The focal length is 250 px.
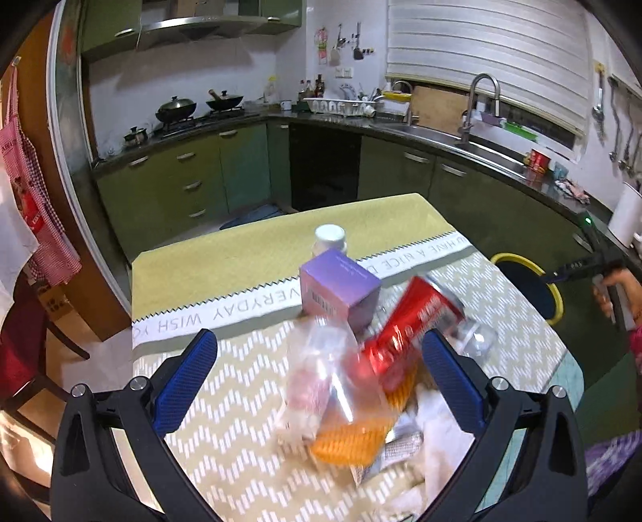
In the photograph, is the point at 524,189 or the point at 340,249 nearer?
the point at 340,249

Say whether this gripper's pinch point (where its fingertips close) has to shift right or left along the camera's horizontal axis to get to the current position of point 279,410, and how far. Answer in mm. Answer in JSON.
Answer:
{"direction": "left", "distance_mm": 39}

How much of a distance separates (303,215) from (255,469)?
16.18 inches

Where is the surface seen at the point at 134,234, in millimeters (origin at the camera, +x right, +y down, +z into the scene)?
(-1246, -195, 1321)

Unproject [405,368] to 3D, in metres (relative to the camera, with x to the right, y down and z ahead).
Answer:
(0.072, 0.087, 0.183)

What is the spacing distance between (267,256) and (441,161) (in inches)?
33.06

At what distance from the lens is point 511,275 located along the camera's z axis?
501 millimetres

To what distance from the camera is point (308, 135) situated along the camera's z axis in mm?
1347

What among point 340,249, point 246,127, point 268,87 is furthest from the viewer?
point 268,87

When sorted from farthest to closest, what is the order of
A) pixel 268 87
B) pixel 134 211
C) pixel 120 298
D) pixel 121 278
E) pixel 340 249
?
1. pixel 268 87
2. pixel 134 211
3. pixel 121 278
4. pixel 120 298
5. pixel 340 249

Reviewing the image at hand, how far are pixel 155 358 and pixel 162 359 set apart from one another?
1.1 centimetres

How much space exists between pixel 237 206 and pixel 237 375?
1.739m

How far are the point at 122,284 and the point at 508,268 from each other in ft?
5.534

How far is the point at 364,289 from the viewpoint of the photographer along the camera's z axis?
0.806 ft

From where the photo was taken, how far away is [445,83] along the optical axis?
1.084m

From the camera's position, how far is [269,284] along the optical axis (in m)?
0.351

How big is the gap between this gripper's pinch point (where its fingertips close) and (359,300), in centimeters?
11.4

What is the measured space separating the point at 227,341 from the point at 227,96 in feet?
6.225

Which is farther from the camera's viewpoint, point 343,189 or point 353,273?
point 343,189

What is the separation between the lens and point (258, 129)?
1554mm

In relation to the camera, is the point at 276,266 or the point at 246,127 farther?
the point at 246,127

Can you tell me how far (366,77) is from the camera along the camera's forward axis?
4.556 feet

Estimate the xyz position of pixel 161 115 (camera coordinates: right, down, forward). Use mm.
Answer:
(-1073, -1010, 1210)

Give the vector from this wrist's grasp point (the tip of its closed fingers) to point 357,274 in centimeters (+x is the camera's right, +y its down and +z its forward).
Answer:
(4.1, -2.2, 13.1)

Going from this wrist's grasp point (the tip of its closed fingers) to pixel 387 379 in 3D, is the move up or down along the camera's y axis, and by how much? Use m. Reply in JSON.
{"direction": "down", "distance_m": 0.059}

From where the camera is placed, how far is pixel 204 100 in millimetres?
1564

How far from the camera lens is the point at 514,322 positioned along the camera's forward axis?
0.288 metres
